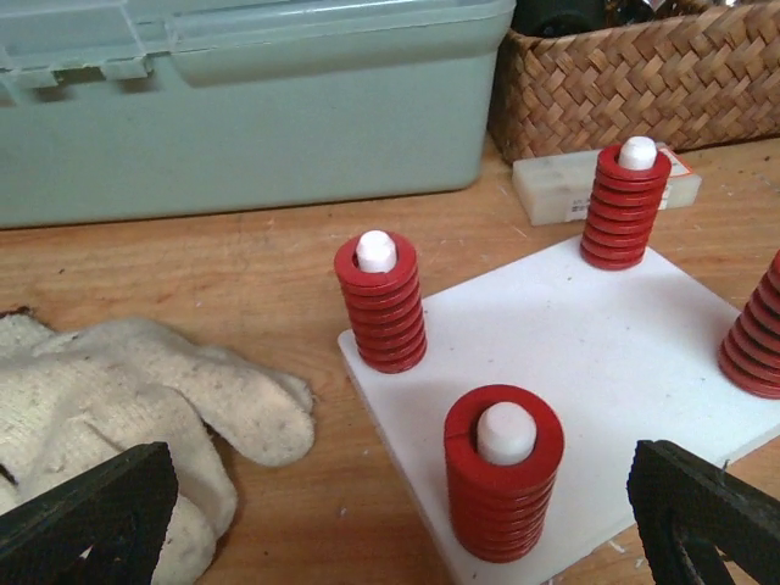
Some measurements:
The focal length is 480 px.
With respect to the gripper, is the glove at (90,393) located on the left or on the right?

left

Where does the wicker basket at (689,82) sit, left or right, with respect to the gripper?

right

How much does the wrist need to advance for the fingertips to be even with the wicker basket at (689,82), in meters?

0.235 m

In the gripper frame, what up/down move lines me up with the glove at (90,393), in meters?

down 0.031 m

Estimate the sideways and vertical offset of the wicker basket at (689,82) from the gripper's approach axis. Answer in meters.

right 0.168 m and up 0.067 m

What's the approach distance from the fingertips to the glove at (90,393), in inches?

2.5 in

